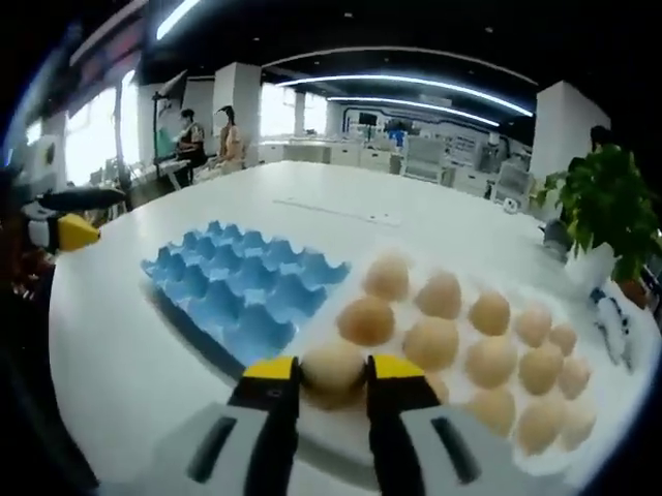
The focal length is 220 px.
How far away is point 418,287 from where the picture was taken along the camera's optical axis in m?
0.18

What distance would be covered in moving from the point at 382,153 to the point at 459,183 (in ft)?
3.14

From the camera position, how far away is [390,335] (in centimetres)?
13.9

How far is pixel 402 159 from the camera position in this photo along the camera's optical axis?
2.20 m

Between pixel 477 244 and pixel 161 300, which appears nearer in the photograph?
pixel 161 300

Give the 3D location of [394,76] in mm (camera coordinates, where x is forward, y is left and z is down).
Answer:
(3333, -1296, -3825)

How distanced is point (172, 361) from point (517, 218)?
3.148 ft

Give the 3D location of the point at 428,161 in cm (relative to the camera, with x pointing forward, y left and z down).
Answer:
(206.9, -104.3, -103.6)

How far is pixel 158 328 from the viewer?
0.16 metres

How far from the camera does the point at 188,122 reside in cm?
182.5

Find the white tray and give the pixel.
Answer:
(347,456)

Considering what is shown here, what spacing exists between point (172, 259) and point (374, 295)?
0.23 meters

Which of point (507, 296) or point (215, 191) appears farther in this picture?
point (215, 191)

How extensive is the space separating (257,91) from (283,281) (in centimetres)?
475.5

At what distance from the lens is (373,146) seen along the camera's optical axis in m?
2.42

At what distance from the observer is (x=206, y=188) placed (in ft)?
1.99

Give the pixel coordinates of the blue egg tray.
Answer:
(242, 290)

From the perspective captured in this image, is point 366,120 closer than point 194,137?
No

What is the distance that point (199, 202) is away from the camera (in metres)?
0.49
